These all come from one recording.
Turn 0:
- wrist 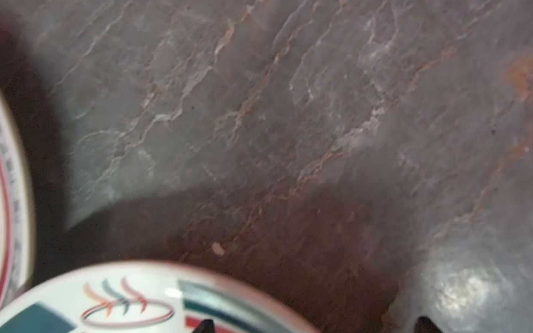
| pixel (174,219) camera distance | 12.6 cm |
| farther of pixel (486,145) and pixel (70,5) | Pixel (70,5) |
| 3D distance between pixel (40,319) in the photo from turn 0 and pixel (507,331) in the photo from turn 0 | 17.1 cm |
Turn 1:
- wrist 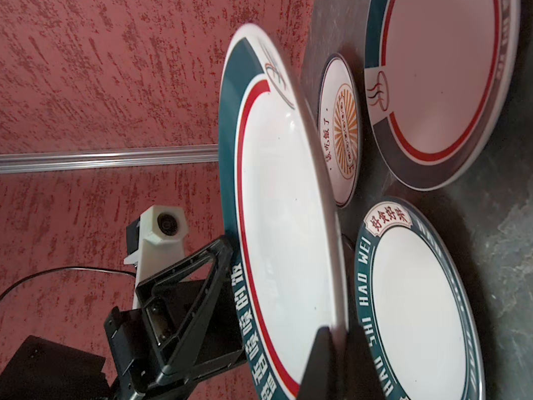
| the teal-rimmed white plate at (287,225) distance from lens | 16.5 cm |
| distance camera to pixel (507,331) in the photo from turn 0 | 9.0 cm |
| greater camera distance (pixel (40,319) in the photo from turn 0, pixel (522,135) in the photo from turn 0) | Pixel (40,319) in the photo from turn 0 |
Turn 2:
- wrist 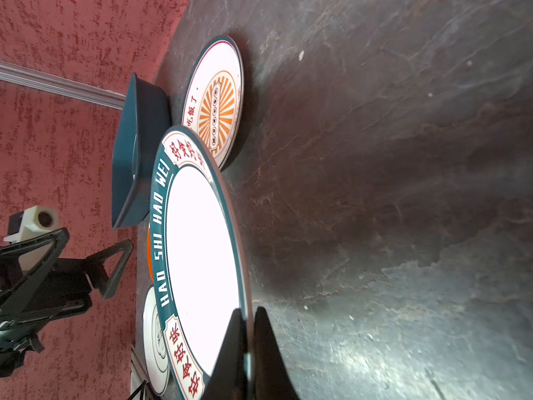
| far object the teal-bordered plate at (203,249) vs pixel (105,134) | Pixel (105,134) |
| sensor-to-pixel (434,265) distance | 13.0 cm |
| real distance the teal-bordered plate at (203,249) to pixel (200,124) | 24.2 cm |
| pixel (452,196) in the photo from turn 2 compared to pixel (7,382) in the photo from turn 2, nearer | Pixel (452,196) in the photo from turn 2 |
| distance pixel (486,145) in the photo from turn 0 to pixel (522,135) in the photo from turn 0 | 1.2 cm |
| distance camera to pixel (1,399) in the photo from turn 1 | 28.6 cm |
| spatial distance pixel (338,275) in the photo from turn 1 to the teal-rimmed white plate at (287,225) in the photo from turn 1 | 7.8 cm |
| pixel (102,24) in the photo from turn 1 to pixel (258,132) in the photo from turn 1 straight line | 57.3 cm |
